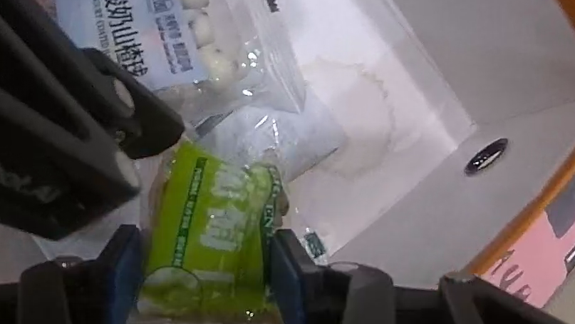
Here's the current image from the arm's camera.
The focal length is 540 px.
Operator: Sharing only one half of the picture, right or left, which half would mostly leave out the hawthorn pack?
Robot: right
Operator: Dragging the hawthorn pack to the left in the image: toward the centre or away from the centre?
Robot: away from the centre
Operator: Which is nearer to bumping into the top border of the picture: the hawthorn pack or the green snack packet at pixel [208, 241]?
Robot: the hawthorn pack
